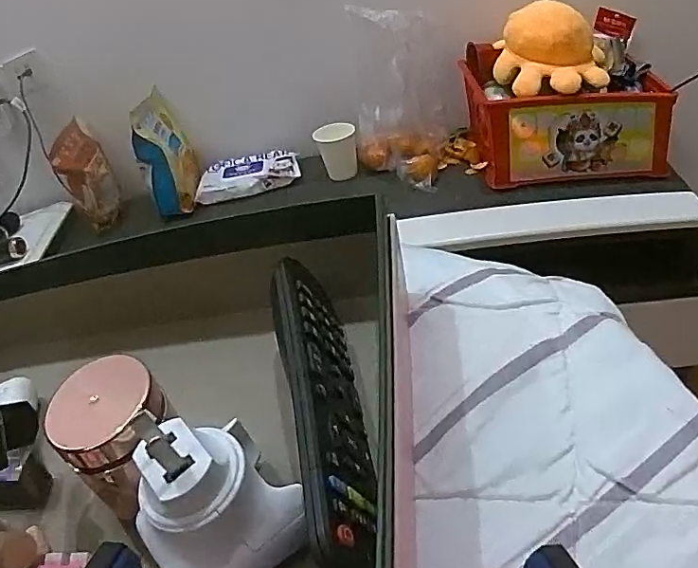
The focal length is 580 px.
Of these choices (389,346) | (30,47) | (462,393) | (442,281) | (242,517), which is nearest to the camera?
(242,517)

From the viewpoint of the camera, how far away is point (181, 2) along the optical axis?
3.122ft

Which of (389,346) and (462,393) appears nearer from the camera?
(389,346)

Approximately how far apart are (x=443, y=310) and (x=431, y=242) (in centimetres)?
60.2

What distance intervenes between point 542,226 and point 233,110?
612 millimetres

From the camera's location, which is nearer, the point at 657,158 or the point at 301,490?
the point at 301,490

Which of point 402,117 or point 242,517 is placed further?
point 402,117

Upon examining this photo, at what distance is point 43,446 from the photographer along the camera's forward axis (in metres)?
0.253

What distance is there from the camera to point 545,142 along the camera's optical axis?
35.01 inches

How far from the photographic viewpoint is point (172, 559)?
0.531 feet

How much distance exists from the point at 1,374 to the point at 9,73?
3.169ft

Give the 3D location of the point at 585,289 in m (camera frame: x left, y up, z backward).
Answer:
(-0.120, 0.001, -0.282)

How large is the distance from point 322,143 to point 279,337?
835 mm

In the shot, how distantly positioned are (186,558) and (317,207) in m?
0.160

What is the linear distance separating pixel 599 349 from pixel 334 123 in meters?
0.884

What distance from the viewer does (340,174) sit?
1.051m

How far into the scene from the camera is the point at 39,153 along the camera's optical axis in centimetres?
110.6

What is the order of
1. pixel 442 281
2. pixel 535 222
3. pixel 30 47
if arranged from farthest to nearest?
pixel 30 47 > pixel 535 222 > pixel 442 281

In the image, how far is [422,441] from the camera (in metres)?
0.219

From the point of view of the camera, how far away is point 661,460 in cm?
19.0

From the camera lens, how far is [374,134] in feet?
3.371

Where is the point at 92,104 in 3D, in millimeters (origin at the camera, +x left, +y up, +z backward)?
(501, 379, -1060)

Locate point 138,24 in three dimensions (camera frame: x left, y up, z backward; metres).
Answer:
(0.377, 0.501, -0.969)
